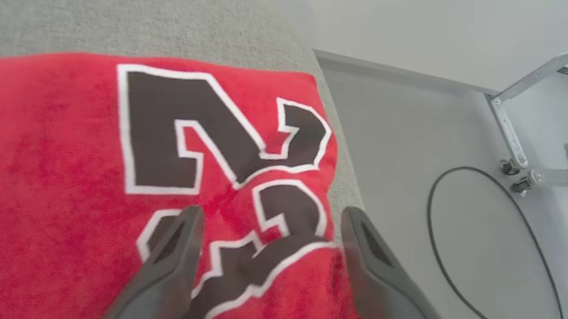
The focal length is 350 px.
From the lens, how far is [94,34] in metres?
0.19

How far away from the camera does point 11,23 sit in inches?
6.86

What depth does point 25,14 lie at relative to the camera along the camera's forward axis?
179mm

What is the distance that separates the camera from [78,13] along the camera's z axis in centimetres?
19.1

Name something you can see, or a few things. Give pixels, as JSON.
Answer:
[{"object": "black cable", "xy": [454, 242]}]

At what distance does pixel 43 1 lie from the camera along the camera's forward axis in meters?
0.19
